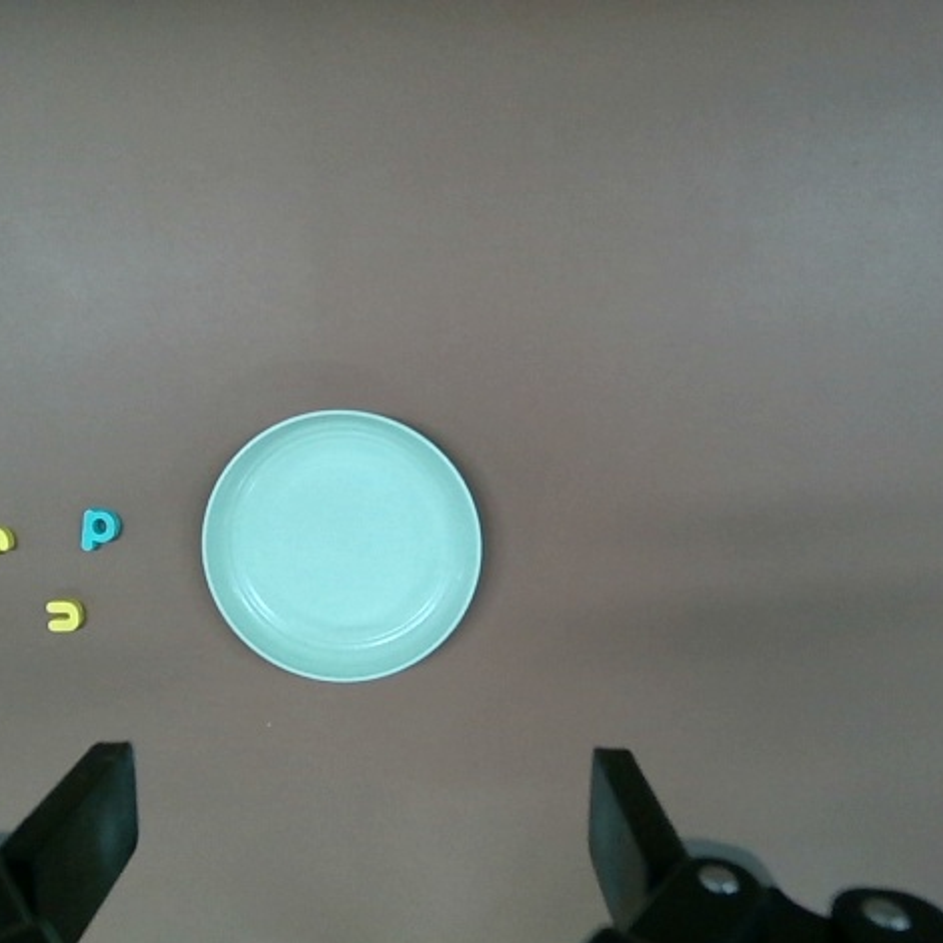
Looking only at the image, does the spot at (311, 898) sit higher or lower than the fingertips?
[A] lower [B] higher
[A]
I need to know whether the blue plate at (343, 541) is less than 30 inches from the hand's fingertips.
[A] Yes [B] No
[A]
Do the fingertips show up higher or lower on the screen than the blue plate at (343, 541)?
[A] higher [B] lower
[B]
